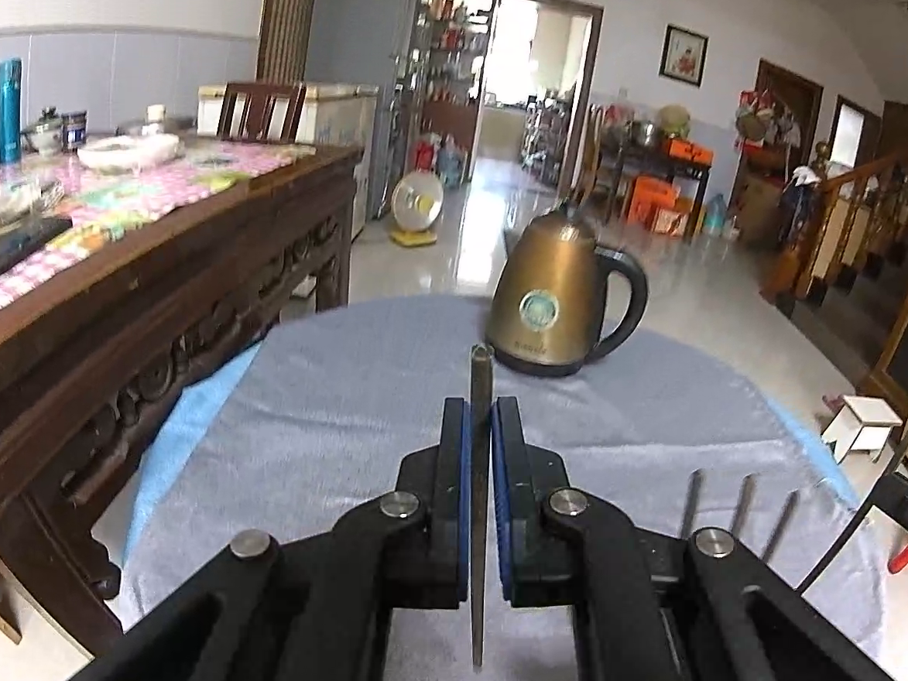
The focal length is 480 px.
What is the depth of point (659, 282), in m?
2.968
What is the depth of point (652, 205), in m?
4.285
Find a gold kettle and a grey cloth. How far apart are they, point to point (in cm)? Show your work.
Gold kettle: at (543, 329), depth ≈ 63.7 cm
Grey cloth: at (341, 391), depth ≈ 56.0 cm
Difference across the image ≈ 26.7 cm
Depth difference = 63.7 - 56.0 = 7.7 cm
Straight-line distance = sqrt(difference across the image^2 + depth difference^2) = sqrt(26.7^2 + 7.7^2) = 27.8 cm
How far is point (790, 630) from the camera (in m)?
0.043
